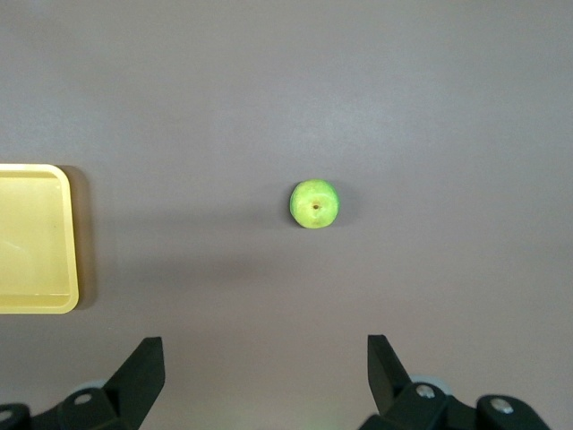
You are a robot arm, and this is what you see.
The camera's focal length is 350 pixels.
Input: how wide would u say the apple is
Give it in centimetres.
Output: 7.7cm
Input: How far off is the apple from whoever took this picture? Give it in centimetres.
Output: 54.0cm
